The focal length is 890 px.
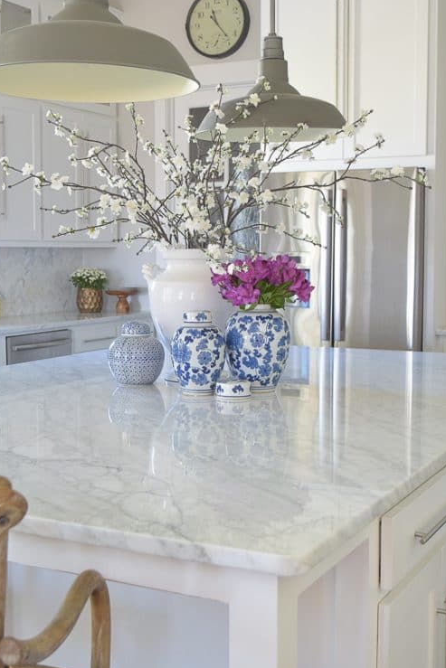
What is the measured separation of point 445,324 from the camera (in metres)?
4.49

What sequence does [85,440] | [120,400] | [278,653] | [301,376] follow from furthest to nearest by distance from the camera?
[301,376] → [120,400] → [85,440] → [278,653]

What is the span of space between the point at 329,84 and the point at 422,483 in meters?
3.11

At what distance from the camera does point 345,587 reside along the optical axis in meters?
1.46

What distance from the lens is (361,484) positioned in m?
1.42

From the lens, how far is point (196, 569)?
1.20 meters

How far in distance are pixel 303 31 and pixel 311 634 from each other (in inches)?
139

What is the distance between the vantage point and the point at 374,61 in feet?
13.9

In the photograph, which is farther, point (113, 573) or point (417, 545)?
point (417, 545)

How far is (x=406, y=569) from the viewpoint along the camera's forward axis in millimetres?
1582

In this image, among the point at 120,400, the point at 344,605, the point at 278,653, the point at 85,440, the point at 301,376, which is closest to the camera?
the point at 278,653

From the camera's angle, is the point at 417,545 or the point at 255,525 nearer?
the point at 255,525

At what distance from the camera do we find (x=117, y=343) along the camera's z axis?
8.11 ft

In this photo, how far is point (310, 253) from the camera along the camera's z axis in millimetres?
4348

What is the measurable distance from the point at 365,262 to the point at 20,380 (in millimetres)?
2182

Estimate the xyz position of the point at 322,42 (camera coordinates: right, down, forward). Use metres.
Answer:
(0.49, -1.43, 4.36)

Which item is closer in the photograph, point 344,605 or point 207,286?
point 344,605

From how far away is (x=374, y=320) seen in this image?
13.9 ft

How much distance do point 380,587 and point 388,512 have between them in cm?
13

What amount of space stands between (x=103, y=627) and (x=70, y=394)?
3.46 ft

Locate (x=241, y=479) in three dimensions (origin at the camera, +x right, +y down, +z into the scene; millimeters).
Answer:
(31, 235, 1448)

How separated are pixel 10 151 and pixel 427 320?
222cm

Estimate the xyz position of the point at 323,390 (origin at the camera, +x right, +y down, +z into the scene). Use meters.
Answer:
(0.27, 0.15, 2.39)
